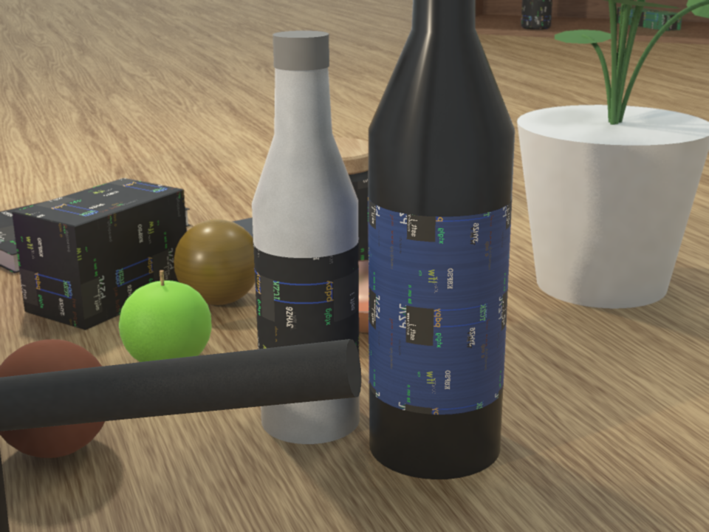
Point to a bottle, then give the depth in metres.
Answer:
[306, 235], 0.551 metres

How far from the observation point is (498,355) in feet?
1.803

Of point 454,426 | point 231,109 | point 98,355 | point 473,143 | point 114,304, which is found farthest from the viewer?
point 231,109

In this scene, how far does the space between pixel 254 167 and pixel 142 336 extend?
1.865ft

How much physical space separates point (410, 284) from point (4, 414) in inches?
8.33

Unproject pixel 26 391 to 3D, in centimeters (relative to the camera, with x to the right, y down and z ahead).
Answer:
(-12.8, 4.9, 39.9)

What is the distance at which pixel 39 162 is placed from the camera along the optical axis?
1235 mm

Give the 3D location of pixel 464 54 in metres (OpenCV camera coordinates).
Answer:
(0.054, -0.103, 0.498)

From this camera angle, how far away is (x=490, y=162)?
504 mm

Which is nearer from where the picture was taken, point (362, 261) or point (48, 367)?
point (48, 367)

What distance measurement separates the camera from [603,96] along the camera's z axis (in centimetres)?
161.4

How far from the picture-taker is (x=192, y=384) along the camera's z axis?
382mm

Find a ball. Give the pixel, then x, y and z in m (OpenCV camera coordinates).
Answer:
(216, 261), at (-0.103, -0.004, 0.760)

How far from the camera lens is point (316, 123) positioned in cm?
54.7

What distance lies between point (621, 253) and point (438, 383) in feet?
0.928

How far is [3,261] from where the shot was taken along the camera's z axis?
0.885m

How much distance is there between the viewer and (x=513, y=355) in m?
0.706

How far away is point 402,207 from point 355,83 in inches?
49.68

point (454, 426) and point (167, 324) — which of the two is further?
point (167, 324)
